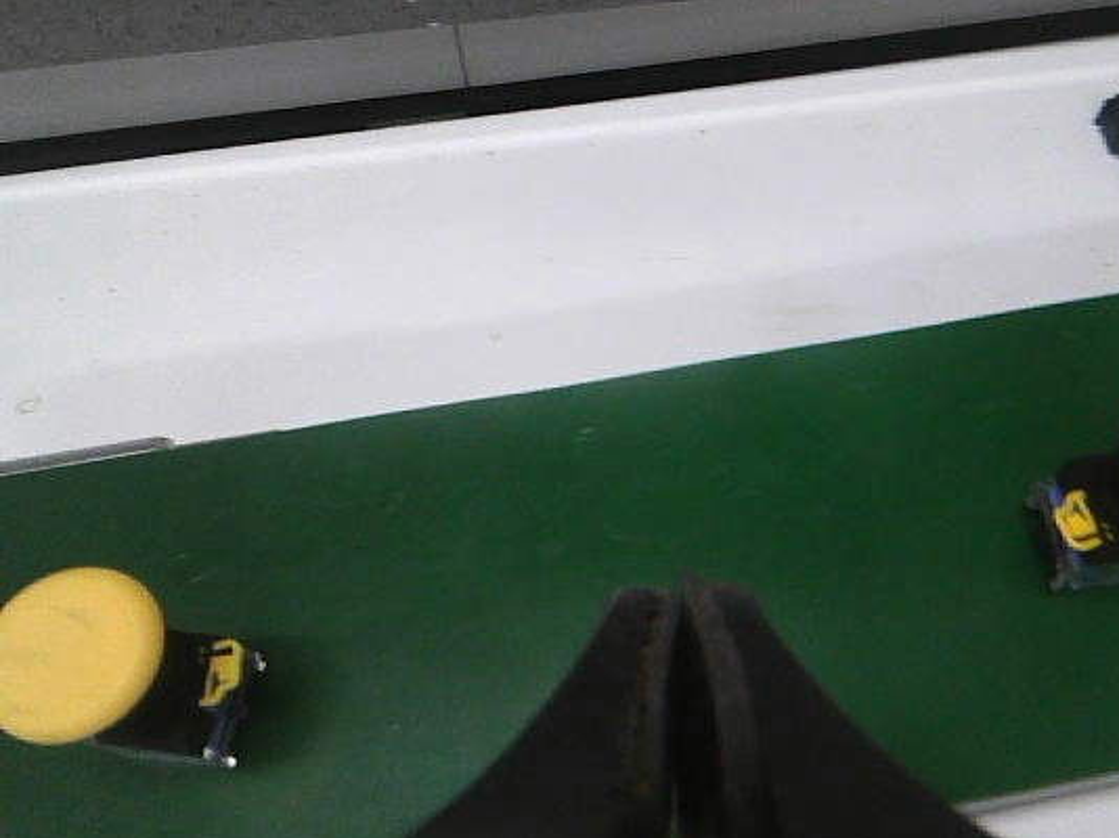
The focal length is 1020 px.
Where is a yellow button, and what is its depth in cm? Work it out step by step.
Location: (80, 631)
Opposite edges: (82, 568), (82, 738)
Apparent span = 738 − 568 = 170 px
Real span ≈ 3.7 cm
Distance = focal length × real span ÷ apparent span = 1020 × 3.7 ÷ 170 = 22.2 cm
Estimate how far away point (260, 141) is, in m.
0.455
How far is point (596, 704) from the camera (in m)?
0.089
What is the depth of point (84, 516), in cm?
30.6
